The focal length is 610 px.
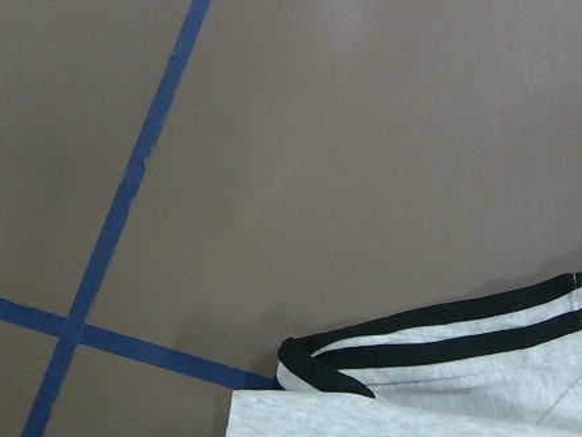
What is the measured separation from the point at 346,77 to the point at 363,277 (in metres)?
0.115

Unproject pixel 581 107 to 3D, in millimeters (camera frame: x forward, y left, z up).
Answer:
(361, -176, 67)

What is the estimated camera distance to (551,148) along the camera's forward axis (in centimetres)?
35.3

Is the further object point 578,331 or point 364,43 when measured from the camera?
point 364,43

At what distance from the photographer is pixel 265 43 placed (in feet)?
1.130

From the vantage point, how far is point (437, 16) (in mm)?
362

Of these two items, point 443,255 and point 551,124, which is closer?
point 443,255

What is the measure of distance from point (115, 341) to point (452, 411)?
0.174 meters

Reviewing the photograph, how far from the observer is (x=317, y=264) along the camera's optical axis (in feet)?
1.058

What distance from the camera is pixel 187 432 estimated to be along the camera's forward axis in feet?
0.977

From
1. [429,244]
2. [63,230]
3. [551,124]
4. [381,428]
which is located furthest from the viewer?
[551,124]

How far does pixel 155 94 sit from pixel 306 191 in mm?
97

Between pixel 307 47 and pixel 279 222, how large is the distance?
10.4 cm

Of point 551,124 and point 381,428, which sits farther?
point 551,124

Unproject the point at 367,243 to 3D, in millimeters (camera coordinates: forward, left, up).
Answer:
(328, -41, -13)

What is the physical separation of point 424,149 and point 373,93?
0.143 feet

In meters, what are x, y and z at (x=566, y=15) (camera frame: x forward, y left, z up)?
(0.374, -0.174, 0.128)

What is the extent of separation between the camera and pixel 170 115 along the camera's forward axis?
32.9 centimetres

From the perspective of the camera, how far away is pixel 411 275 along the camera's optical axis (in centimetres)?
32.7

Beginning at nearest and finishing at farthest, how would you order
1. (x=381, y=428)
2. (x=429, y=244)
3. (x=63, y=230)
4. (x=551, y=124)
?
1. (x=381, y=428)
2. (x=63, y=230)
3. (x=429, y=244)
4. (x=551, y=124)

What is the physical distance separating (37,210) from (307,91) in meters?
0.156

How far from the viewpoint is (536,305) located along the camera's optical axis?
328mm

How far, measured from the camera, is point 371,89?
1.138 feet
